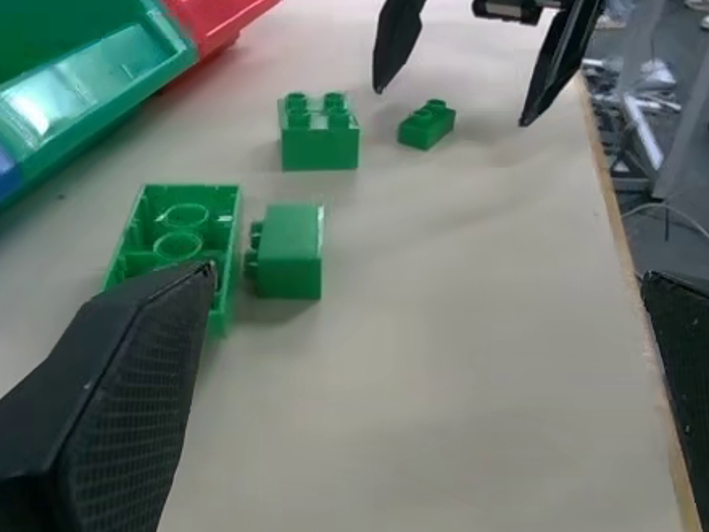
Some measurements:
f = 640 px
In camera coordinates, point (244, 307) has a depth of 8 inches.
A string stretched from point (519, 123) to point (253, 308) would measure 7 inches.
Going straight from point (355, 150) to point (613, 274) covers 4 inches.
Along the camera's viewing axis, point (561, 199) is 10 inches out.
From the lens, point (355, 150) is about 10 inches away.
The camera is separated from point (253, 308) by 8 inches.
